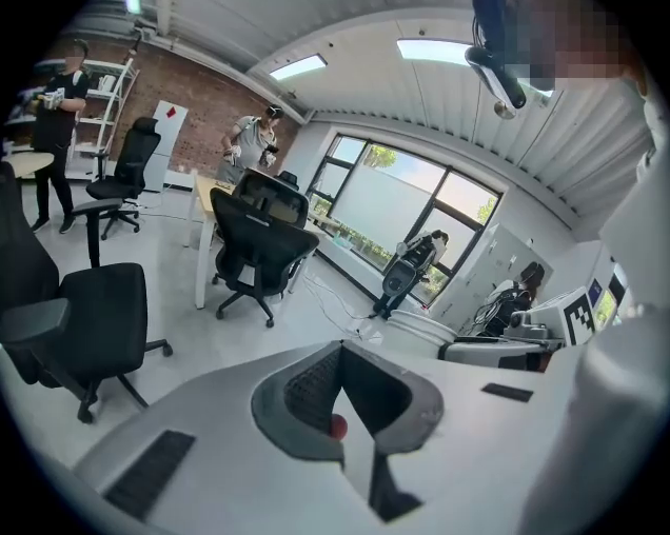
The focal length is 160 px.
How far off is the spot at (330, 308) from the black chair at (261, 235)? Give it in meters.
1.35 m
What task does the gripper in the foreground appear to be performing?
The gripper appears to be grasping or holding a small, round object between its jaws.
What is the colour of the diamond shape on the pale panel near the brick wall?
It is red.
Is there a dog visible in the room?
No, there is not.
